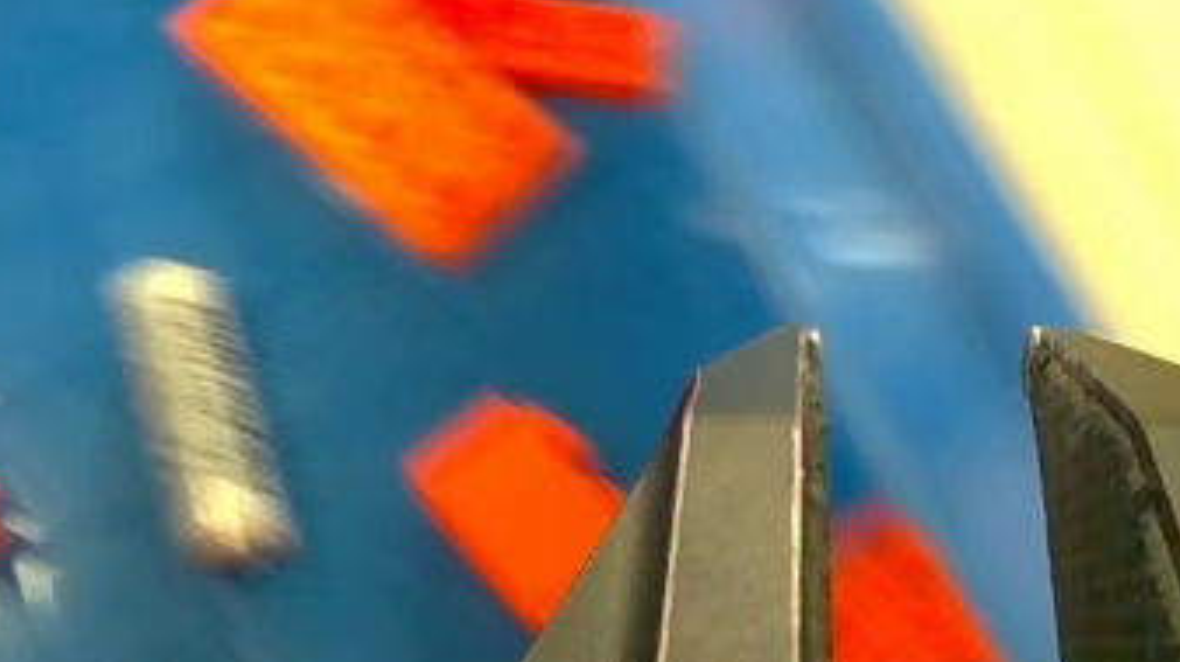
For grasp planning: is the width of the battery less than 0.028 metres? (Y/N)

Y

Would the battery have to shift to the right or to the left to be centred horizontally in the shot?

right

